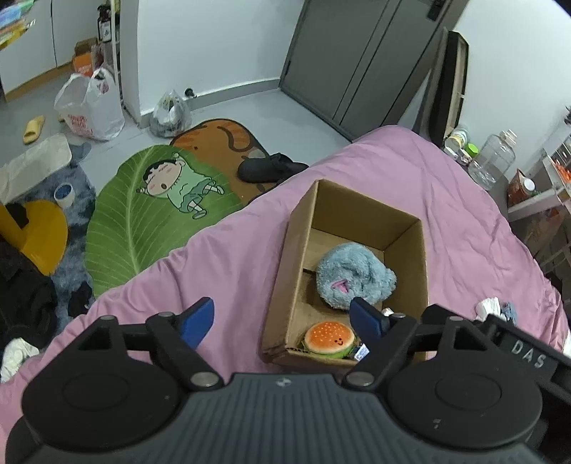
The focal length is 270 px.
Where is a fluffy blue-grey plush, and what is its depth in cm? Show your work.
Location: (349, 268)
Opposite edges: (324, 254), (376, 302)
Size in the image = sqrt((376 - 324)^2 + (302 - 254)^2) = 71 px
Actual size: about 8.1 cm
Distance = focal length * actual size / size in the image = 270 * 8.1 / 71 = 30.8 cm
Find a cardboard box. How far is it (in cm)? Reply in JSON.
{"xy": [332, 215], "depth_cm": 34.6}
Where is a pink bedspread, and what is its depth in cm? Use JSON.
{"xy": [476, 260], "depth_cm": 44.3}
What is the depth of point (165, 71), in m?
0.91
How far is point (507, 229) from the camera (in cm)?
52.9
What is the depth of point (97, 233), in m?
0.72
